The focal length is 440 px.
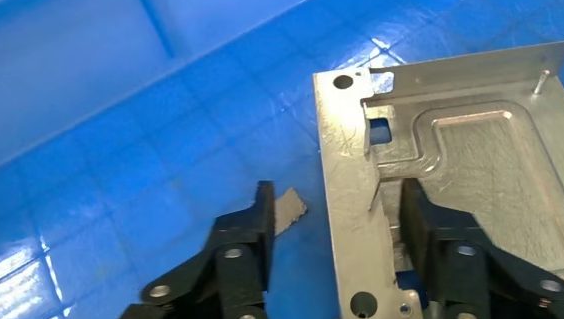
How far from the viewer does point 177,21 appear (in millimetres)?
264

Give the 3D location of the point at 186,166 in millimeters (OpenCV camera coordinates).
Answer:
(-51, 4, 241)

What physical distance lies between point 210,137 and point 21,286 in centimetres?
12.0

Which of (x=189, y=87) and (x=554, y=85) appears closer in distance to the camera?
(x=554, y=85)

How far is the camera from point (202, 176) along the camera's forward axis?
23.5cm

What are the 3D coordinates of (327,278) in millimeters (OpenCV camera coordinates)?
(20, 53, 190)

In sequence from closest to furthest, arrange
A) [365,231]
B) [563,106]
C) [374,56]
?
1. [365,231]
2. [563,106]
3. [374,56]

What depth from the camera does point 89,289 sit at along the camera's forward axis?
209mm

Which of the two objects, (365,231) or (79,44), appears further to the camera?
(79,44)

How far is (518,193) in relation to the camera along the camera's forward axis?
0.18 m

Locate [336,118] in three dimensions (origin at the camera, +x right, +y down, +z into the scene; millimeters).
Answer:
(24, -18, 193)

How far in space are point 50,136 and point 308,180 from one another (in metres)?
0.16

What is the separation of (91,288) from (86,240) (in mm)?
27

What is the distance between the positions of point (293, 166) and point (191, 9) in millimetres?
114

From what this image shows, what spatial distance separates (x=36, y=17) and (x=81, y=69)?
0.04 m

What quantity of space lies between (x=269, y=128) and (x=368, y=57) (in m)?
0.08

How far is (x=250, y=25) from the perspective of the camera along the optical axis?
0.29m

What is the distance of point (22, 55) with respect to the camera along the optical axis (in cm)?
23.3

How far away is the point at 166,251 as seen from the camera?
0.21 m

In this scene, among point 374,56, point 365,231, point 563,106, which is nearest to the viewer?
point 365,231

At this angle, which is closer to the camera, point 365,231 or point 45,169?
point 365,231

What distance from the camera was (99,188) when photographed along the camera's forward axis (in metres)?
0.24

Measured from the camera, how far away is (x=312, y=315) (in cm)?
18.2
